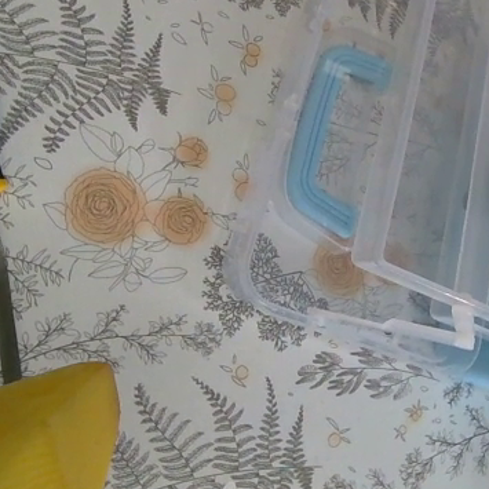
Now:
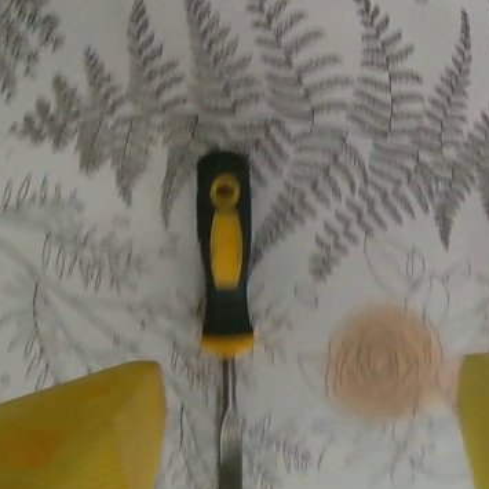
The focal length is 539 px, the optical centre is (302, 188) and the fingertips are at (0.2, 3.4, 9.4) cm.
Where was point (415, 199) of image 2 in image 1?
[110, 101]
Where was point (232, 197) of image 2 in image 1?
out of view
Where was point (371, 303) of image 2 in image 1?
[90, 166]
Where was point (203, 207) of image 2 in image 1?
out of view
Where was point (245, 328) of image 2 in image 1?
out of view
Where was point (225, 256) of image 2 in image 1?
out of view
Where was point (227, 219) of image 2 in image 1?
out of view
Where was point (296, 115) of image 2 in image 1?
[21, 51]
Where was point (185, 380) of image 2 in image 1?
out of view
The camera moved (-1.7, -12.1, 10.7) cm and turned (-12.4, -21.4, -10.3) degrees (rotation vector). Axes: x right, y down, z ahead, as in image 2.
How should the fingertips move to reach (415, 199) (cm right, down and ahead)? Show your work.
In image 1: (110, 101)
Lens distortion: small
Without the rotation = (110, 101) rotated by (12.4, 21.4, 10.3) degrees = (343, -33)
Disparity in y = -33 - 199 = -232 px
Pixels from centre = -33 - 188 = -221 px
Depth = (focal length * move down - pixels from centre * move ahead) / disparity = (539 * (-12.1) - (-221) * 10.7) / (-232) = (-6521.9 - (-2364.7)) / (-232) = -4157.2 / (-232) = 17.9 cm
Right of the camera = (x - centre x) * depth / focal length = (415 - 302) * 17.9 / 539 = 3.8 cm
Down from the camera = (y - centre y) * depth / focal length = (199 - 188) * 17.9 / 539 = 0.4 cm
From the fingertips = (right, down, depth) - fingertips = (3.8, 0.4, 17.9) - (0.2, 3.4, 9.4) = (3.6, -3.0, 8.5) cm
Between the fingers? no
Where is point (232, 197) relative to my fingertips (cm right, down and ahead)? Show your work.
In image 1: out of view, so can't triangulate
Depth: about 15.3 cm
Right of the camera = (x - centre x) * depth / focal length = (232 - 302) * 15.3 / 539 = -2.0 cm
Down from the camera = (y - centre y) * depth / focal length = (197 - 188) * 15.3 / 539 = 0.3 cm
From the fingertips = (right, down, depth) - fingertips = (-2.0, 0.3, 15.3) - (0.2, 3.4, 9.4) = (-2.2, -3.1, 5.9) cm
Between the fingers? no
